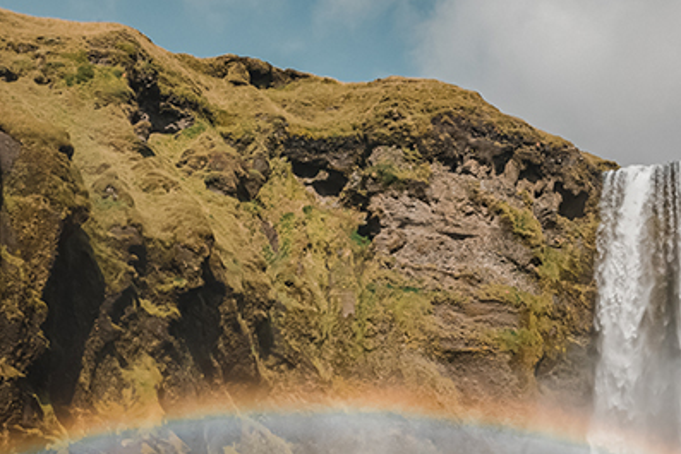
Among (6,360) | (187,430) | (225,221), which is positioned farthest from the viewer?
(225,221)

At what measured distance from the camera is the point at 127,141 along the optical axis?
58.2 metres

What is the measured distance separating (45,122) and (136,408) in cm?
1630

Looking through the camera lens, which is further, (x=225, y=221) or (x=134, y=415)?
(x=225, y=221)

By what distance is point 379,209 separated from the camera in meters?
63.8

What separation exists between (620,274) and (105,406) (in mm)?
36264

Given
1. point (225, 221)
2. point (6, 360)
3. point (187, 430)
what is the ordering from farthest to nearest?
point (225, 221) > point (187, 430) > point (6, 360)

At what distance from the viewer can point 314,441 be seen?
53297 mm

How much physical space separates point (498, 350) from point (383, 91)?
23.3 meters

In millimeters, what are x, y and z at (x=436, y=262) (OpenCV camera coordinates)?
(6601, 2556, 62018)

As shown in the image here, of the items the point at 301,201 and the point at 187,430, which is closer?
the point at 187,430

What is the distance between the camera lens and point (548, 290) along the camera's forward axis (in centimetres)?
6196

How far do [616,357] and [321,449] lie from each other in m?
21.4

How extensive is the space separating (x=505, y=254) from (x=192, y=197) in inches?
868

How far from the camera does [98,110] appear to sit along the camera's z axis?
60.3 metres

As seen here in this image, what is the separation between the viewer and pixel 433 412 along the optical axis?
56654mm

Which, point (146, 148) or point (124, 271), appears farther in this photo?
point (146, 148)

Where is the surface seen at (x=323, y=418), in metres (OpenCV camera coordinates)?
(-1.06, 11.95, 55.12)

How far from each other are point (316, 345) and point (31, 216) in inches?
851

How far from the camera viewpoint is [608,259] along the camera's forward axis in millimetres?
63321

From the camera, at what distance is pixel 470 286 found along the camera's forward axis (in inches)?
2409

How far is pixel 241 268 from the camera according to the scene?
5589 cm

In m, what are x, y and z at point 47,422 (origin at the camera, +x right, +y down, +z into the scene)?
(-13.21, 8.83, 40.03)
